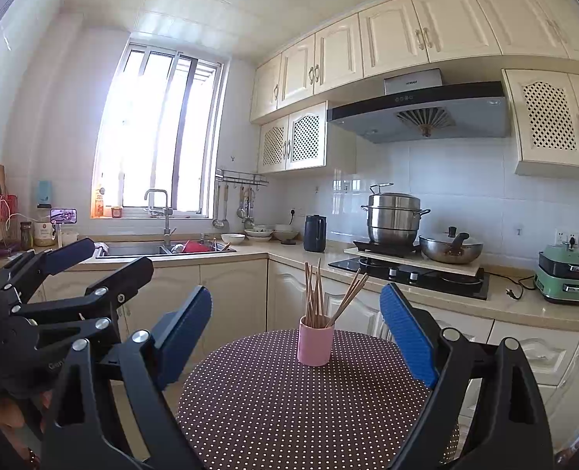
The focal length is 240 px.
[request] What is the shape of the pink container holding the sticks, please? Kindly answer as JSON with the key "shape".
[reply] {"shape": "cylindrical"}
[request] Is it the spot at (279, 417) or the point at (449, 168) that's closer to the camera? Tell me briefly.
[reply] Looks like the spot at (279, 417).
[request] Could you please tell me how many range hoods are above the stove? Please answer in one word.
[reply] One
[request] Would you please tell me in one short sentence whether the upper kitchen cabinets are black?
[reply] No, the upper cabinets are cream-coloured.
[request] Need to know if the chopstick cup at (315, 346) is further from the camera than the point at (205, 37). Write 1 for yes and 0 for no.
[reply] 0
